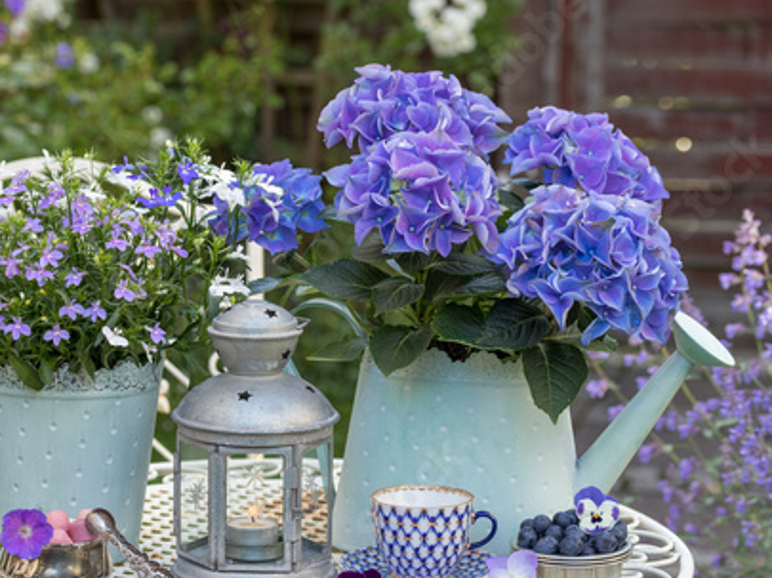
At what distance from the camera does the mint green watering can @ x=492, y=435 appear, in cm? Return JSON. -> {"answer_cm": 141.1}
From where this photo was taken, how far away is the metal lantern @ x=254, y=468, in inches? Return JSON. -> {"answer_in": 56.5}
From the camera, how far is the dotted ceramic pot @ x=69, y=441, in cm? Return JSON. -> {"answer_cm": 138.3}
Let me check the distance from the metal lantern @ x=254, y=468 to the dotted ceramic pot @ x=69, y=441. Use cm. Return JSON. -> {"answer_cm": 14.2}
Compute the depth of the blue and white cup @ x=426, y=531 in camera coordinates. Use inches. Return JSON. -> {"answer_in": 52.6}
